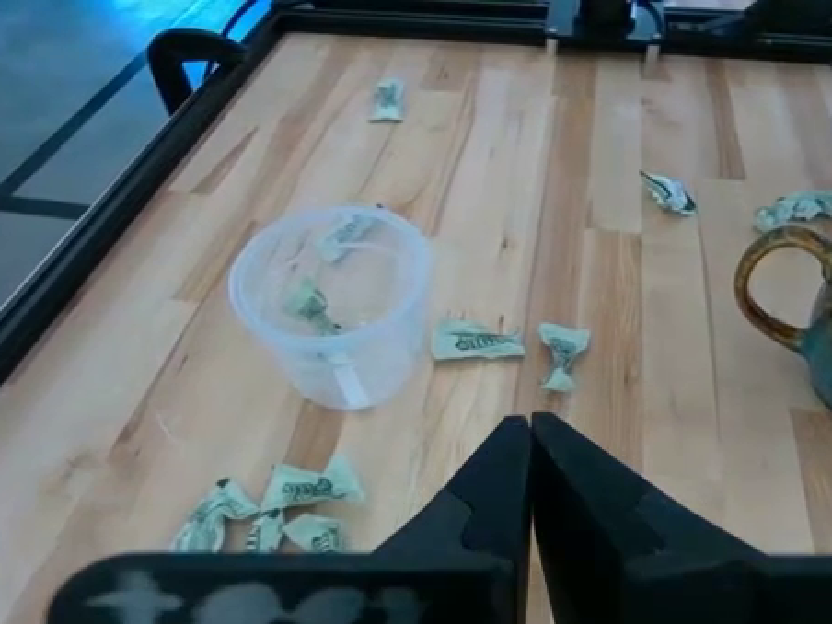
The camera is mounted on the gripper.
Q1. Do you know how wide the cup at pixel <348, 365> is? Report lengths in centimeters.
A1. 9.6 cm

